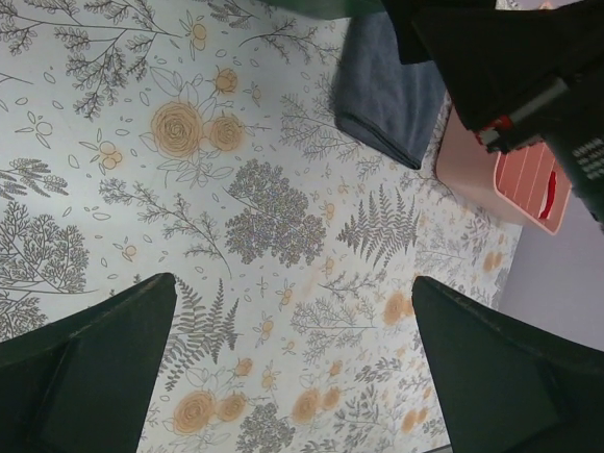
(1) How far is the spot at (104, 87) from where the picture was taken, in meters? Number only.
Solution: 0.257
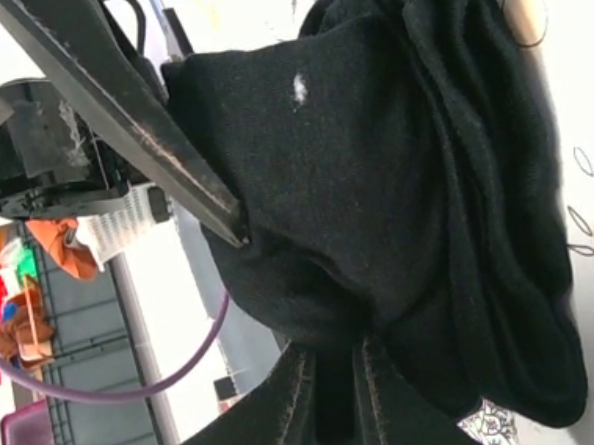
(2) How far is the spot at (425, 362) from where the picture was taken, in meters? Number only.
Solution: 0.126
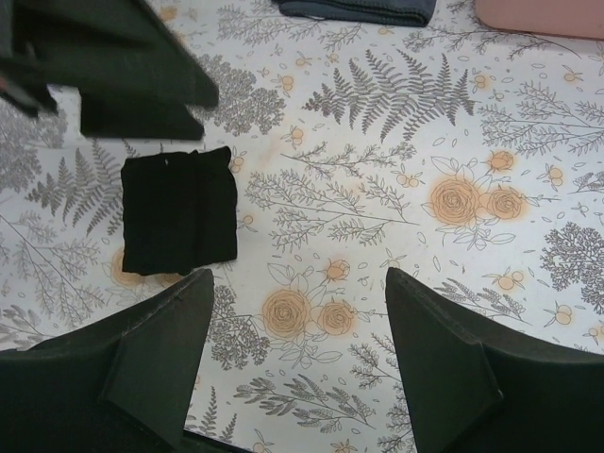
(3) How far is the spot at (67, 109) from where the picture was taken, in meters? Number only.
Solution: 0.383
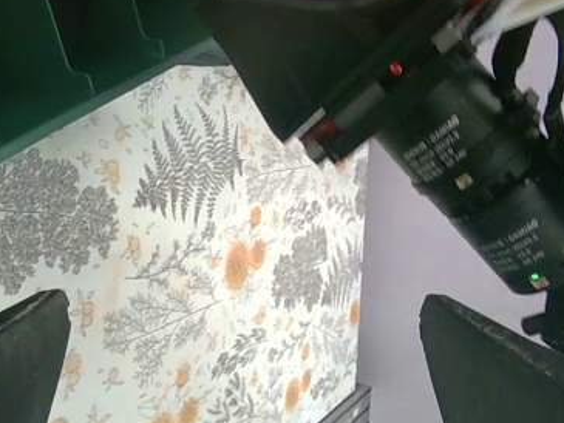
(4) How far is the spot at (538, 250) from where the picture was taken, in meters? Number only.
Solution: 0.263
